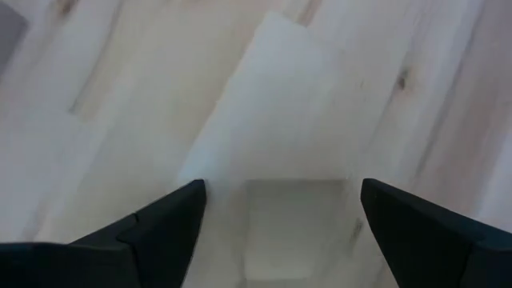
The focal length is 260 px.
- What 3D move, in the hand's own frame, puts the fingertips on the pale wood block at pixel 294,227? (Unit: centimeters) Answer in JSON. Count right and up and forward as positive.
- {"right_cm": 0.5, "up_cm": -1.4, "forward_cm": -0.5}
